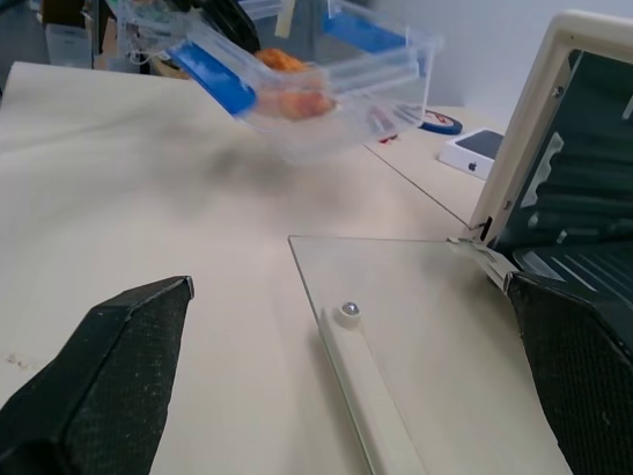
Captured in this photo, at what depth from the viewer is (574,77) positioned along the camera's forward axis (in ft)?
0.91

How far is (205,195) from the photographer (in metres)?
0.39

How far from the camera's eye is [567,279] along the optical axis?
1.012 feet

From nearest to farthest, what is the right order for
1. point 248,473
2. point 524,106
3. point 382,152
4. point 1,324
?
1. point 248,473
2. point 1,324
3. point 524,106
4. point 382,152

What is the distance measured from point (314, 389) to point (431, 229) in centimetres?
23.0

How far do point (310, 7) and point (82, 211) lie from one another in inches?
12.54

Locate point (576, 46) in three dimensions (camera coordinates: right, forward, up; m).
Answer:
(0.152, 0.262, 0.111)

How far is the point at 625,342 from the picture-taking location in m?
0.06

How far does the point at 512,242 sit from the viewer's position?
1.094 ft

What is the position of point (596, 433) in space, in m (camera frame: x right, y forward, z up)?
(0.043, 0.067, -0.030)

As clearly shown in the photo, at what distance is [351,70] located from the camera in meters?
0.33

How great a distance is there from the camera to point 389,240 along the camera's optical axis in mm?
375

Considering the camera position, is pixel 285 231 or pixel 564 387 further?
pixel 285 231

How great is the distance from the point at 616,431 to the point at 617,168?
13.01 inches

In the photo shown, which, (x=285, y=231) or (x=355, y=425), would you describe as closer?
(x=355, y=425)

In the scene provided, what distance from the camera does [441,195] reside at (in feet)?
1.61

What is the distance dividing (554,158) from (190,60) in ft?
0.93

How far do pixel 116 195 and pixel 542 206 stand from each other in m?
0.32

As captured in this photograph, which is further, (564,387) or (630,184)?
(630,184)

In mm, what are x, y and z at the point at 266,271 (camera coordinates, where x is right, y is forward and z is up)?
(-33, 308, -23)

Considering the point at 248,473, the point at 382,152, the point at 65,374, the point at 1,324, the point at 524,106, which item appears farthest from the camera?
the point at 382,152

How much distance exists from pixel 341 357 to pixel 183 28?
30.4 centimetres

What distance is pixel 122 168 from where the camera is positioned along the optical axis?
15.86 inches
